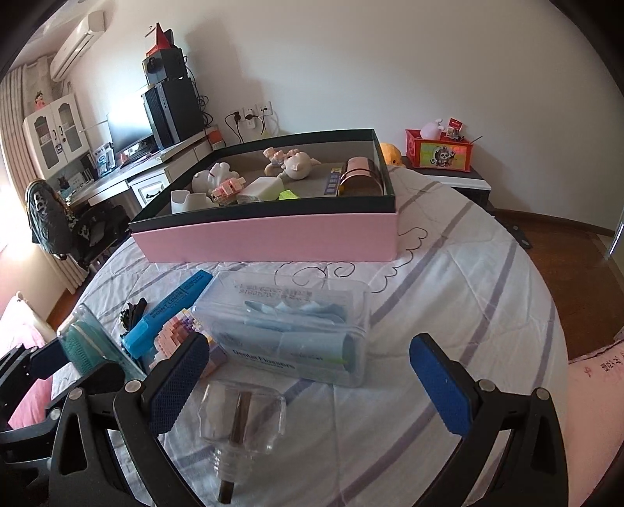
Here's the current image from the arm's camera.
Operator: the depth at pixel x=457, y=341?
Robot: 5.0 inches
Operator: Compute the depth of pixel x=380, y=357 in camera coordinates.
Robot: 5.2 inches
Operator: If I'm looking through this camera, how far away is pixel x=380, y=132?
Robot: 45.1 inches
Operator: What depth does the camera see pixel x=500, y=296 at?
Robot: 5.5 inches
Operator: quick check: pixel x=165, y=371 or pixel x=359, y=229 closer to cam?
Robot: pixel x=165, y=371
